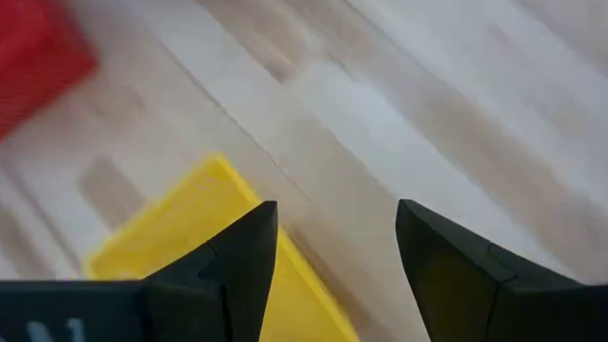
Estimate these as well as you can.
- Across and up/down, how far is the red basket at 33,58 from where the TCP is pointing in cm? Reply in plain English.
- The horizontal and vertical correction to target the red basket at 33,58 is 19.4 cm left and 3.9 cm up.
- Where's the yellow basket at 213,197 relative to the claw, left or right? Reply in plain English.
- Relative to the end effector, the yellow basket at 213,197 falls on the left.
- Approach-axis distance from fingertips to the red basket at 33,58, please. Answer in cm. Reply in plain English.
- To be level with the red basket at 33,58, the gripper must still advance 13.8 cm.
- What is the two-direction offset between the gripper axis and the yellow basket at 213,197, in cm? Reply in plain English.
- Aligning the claw with the yellow basket at 213,197 in the tool frame takes 7.4 cm left and 5.2 cm down.
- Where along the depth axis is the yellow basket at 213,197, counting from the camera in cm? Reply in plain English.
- In camera coordinates, the yellow basket at 213,197 has a depth of 23.2 cm.
